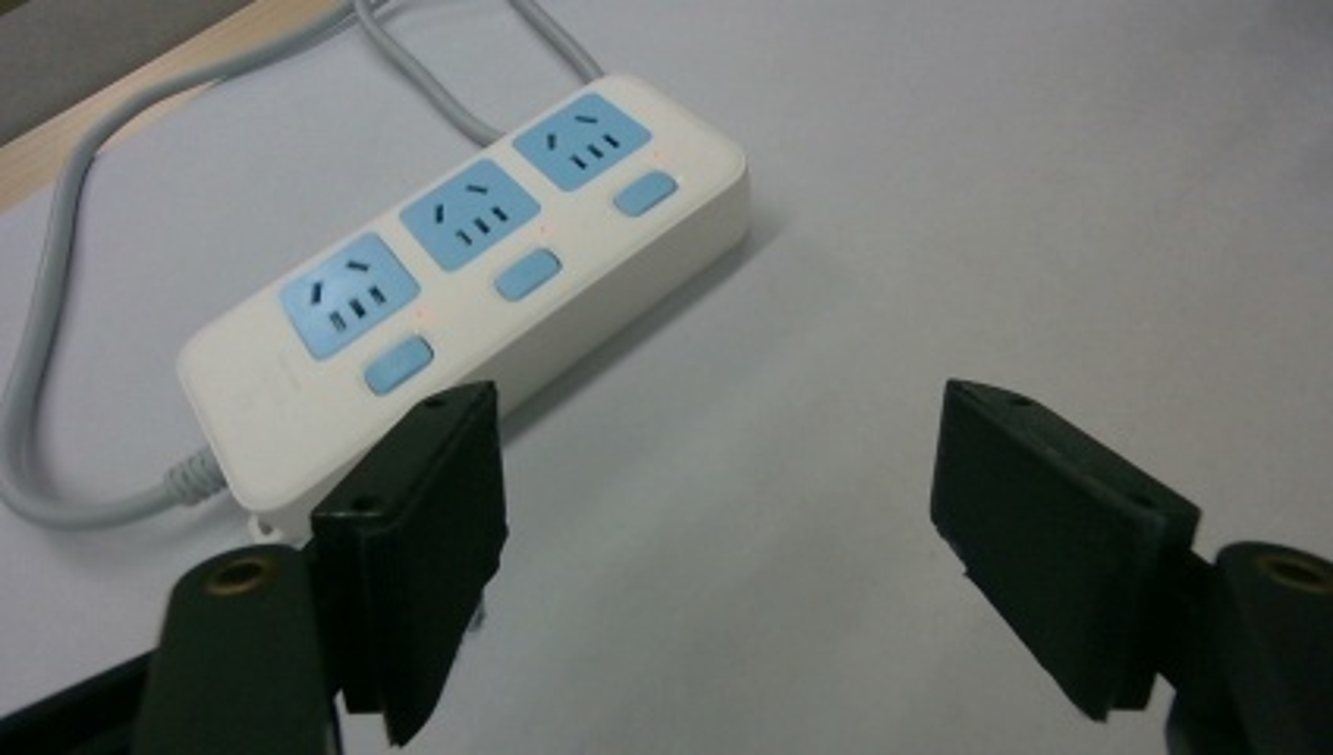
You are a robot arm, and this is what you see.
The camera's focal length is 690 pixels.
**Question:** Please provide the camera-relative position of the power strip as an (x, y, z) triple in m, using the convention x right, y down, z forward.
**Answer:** (-0.039, -0.035, 0.194)

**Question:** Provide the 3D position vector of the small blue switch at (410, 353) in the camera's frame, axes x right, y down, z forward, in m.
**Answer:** (-0.068, -0.006, 0.182)

